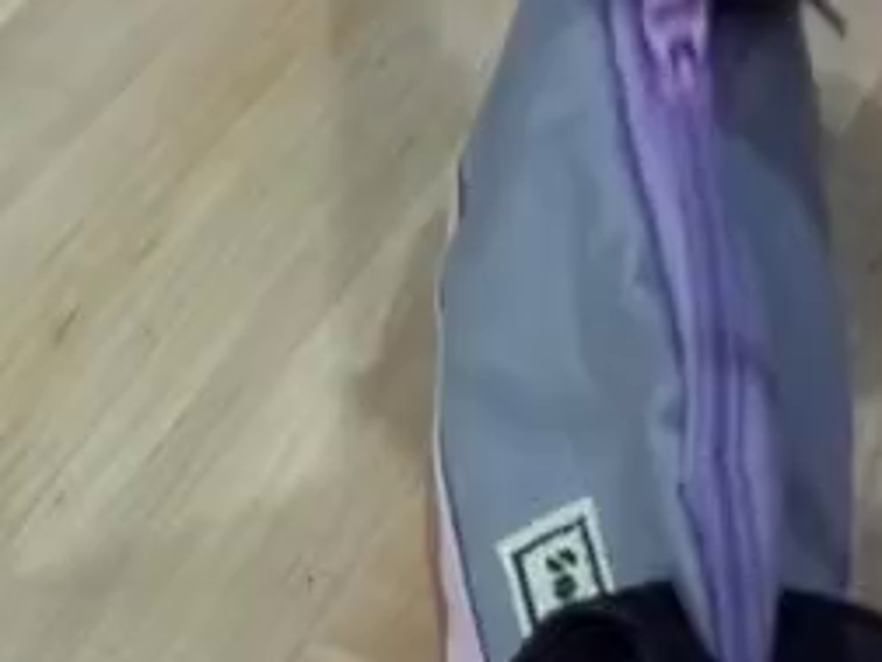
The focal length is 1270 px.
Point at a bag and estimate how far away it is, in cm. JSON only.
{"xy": [642, 376], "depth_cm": 20.1}
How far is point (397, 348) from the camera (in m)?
0.32
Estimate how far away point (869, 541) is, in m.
0.29
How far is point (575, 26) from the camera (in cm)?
21.9
